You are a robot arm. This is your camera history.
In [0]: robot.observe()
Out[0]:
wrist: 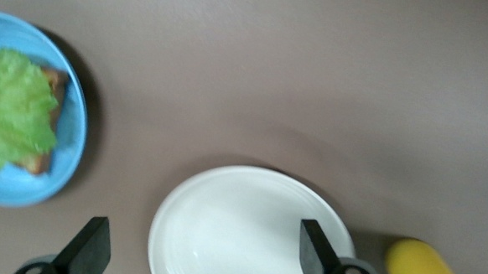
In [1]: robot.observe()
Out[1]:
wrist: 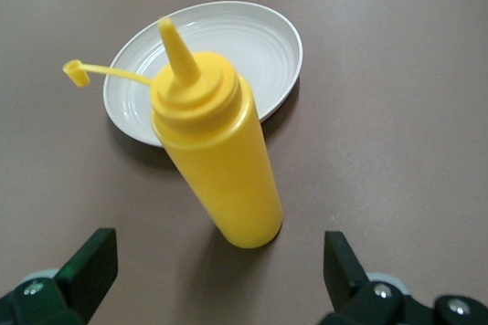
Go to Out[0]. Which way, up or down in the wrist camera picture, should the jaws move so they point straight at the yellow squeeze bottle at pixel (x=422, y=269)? Down
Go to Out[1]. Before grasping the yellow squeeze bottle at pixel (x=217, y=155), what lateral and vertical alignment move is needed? Left 2mm, then up 42mm
